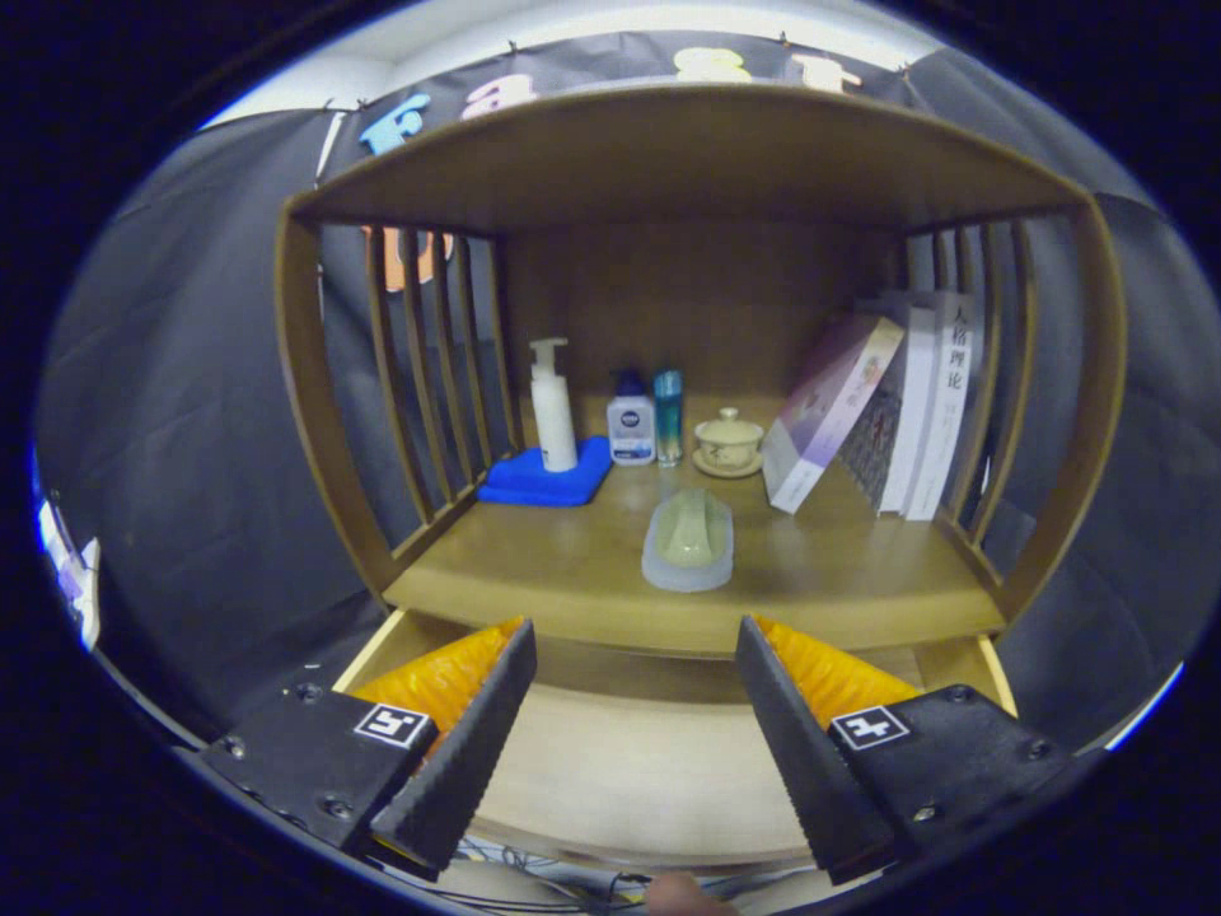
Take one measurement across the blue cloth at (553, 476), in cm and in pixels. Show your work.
Actual size ≈ 16.6 cm
Endpoints: (478, 490), (610, 467)
Size in the image = √((610 − 478)² + (490 − 467)²) = 134 px
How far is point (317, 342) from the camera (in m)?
0.218
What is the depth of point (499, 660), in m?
0.107
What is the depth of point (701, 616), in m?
0.280
